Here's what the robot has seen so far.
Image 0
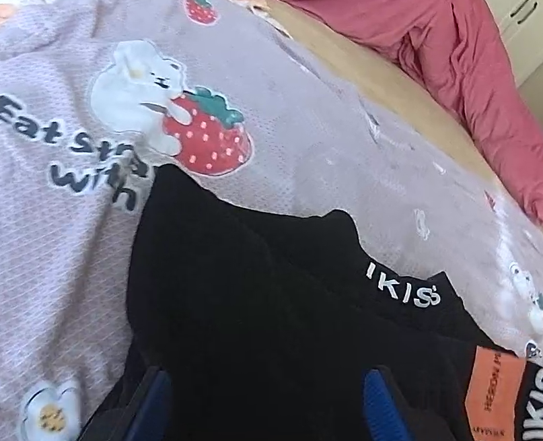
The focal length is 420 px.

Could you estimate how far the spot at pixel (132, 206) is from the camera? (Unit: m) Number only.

0.241

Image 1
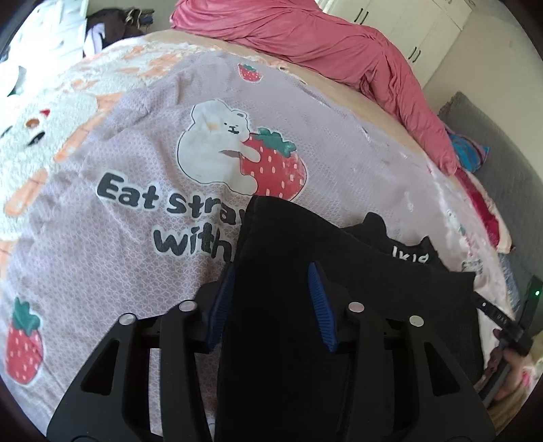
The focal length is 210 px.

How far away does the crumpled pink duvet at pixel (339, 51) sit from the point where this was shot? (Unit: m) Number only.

0.680

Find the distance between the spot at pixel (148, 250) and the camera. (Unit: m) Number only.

0.124

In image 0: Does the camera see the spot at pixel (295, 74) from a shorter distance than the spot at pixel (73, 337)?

Nope

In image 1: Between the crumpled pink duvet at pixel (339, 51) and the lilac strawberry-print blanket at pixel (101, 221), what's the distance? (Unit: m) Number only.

1.026

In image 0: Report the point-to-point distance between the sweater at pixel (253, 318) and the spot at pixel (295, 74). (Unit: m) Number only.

0.397

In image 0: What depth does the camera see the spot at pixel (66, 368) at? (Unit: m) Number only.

0.158

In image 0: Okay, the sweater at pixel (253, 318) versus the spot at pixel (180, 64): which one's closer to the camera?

sweater at pixel (253, 318)

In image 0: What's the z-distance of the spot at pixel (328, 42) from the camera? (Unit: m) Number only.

0.866

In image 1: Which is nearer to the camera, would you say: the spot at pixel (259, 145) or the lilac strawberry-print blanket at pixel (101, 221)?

lilac strawberry-print blanket at pixel (101, 221)

